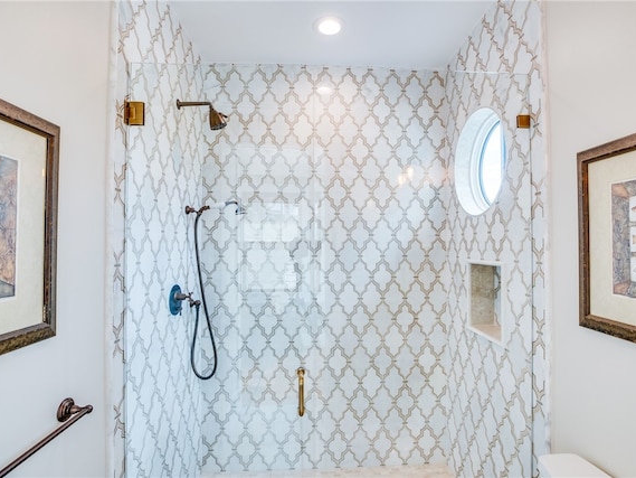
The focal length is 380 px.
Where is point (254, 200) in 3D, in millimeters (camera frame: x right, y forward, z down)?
(-326, 1961, -196)

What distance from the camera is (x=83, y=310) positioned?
132 centimetres

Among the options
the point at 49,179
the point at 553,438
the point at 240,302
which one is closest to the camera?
the point at 49,179

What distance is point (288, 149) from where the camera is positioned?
2023mm

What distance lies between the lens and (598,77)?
46.6 inches

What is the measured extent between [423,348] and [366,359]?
35cm

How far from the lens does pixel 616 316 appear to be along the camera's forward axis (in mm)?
1105

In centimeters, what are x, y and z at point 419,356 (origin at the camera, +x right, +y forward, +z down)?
(61, 224, 70)

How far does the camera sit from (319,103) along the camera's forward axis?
2202mm

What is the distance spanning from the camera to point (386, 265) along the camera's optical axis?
222 cm

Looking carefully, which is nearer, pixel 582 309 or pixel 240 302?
pixel 582 309

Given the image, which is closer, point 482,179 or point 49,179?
point 49,179

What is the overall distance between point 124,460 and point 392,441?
144 centimetres

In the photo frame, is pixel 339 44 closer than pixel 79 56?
No

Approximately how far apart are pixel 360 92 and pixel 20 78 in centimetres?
175

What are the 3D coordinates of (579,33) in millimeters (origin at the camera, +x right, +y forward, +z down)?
(900, 1278, -707)

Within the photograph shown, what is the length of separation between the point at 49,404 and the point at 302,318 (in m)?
1.16

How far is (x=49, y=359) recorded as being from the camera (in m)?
1.15

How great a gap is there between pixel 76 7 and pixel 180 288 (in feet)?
3.91

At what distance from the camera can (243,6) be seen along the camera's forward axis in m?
1.92

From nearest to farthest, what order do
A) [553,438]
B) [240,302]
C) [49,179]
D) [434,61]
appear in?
[49,179]
[553,438]
[240,302]
[434,61]

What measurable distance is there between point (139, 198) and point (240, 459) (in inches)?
57.4

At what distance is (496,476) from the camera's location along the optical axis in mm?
1812
